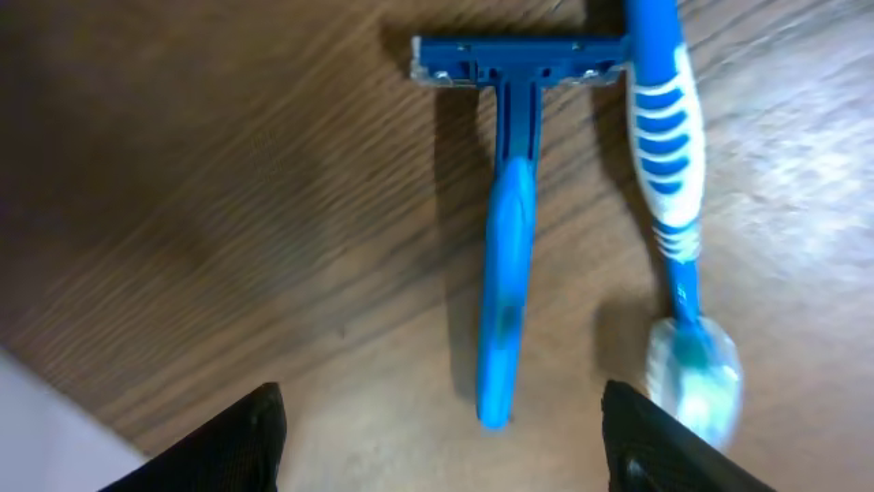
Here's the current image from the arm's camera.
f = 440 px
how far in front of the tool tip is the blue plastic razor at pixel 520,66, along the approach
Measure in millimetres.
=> Around 31 millimetres forward.
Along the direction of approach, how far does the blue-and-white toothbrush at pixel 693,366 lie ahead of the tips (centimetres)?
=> About 2.2 centimetres along the axis.
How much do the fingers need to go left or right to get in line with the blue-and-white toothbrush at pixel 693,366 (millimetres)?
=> My estimate is 69 millimetres to the right.
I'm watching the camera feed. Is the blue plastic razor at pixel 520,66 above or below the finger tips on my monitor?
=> The blue plastic razor at pixel 520,66 appears above the finger tips in the image.
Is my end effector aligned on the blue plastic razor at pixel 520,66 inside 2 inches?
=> Nope.
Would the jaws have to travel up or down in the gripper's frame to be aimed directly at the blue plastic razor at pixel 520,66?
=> Move up.
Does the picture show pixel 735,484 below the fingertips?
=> Yep.
